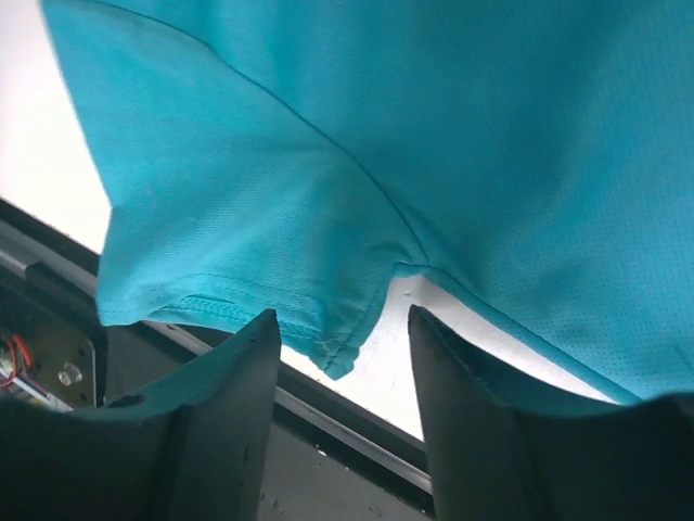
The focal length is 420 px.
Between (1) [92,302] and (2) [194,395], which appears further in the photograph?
(1) [92,302]

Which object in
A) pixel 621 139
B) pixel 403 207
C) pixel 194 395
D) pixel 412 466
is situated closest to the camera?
pixel 194 395

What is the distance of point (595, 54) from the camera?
0.107 metres

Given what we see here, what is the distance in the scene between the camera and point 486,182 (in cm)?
12.8

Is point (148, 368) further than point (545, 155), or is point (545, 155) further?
point (148, 368)

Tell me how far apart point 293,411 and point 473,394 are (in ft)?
0.509

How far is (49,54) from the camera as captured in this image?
17.8cm

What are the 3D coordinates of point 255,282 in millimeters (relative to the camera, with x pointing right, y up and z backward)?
(-40, -6, -175)

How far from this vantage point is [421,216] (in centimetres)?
14.0

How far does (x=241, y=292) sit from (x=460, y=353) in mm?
111

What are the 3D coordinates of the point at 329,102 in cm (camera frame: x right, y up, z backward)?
(-0.7, 5.5, -13.8)

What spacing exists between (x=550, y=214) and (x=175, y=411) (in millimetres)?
114

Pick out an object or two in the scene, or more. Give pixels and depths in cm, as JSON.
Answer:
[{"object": "black rail", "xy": [347, 433], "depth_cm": 20.2}]

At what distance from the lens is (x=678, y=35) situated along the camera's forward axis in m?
0.100

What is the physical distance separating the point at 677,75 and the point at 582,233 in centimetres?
4.5

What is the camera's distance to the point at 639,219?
0.384 feet

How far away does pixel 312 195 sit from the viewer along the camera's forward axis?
0.502 ft

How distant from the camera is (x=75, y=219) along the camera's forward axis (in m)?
0.215
